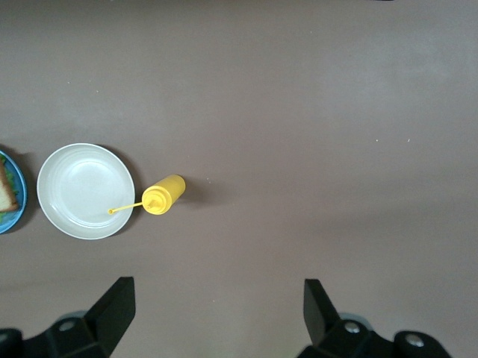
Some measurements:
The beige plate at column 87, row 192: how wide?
19.7 cm
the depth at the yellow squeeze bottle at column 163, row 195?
Its depth is about 45.5 cm.
